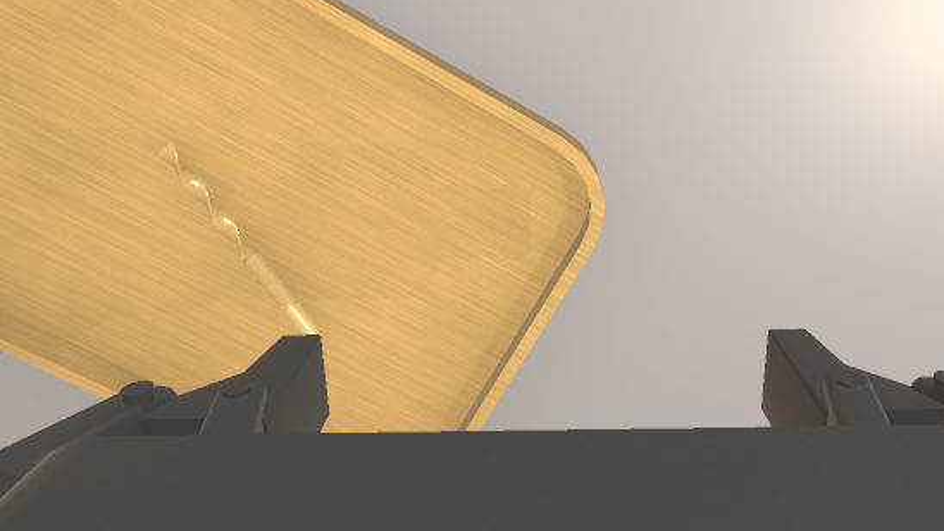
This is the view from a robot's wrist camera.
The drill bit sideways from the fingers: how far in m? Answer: left by 0.10
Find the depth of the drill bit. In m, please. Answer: 0.23
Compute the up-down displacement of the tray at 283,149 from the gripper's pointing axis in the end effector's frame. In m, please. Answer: up by 0.02
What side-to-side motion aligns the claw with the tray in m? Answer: left by 0.08
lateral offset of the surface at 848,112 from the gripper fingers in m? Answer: right by 0.09
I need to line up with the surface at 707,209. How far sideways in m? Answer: right by 0.05
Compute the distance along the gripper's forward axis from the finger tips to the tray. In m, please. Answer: 0.10
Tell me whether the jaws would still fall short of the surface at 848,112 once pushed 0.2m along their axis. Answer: no
